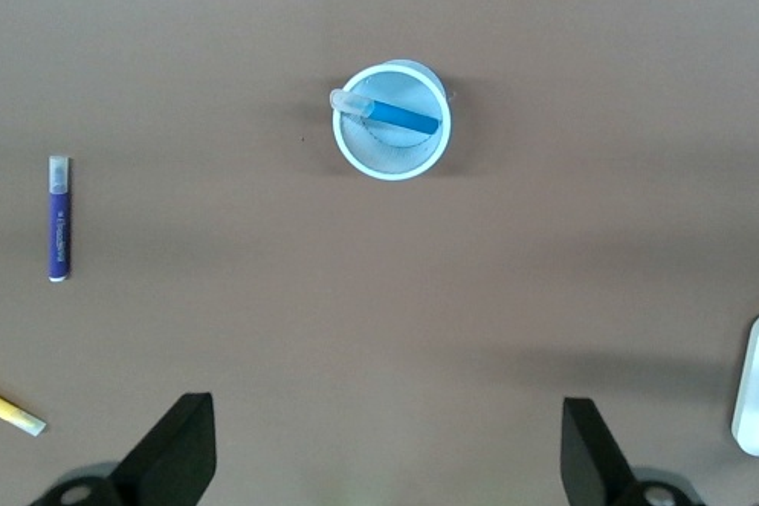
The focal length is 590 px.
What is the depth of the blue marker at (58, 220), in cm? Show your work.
Actual size ≈ 12.9 cm
Edges: (58, 156), (58, 280)
Size in pixels = 280 − 156 = 124 px
Depth = focal length × actual size / size in pixels = 590 × 12.9 / 124 = 61.4 cm
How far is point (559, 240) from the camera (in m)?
0.578
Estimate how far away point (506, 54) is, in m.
0.529
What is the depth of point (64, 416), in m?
0.661
